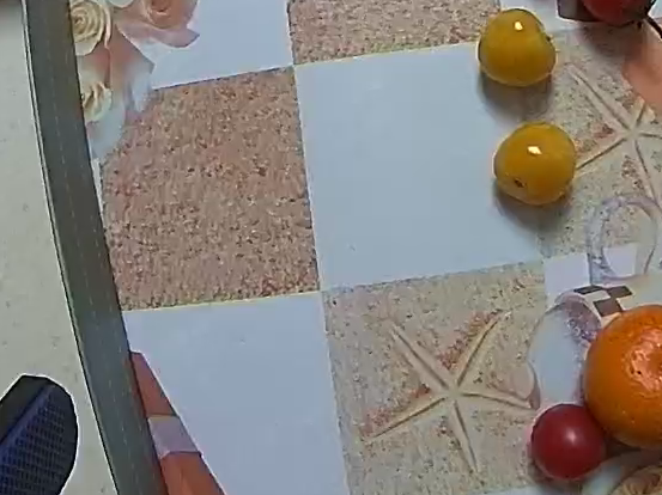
Operator: How wide does the hand have to open to take the small yellow tomato near (514, 48)?
Robot: About 2.1 cm.
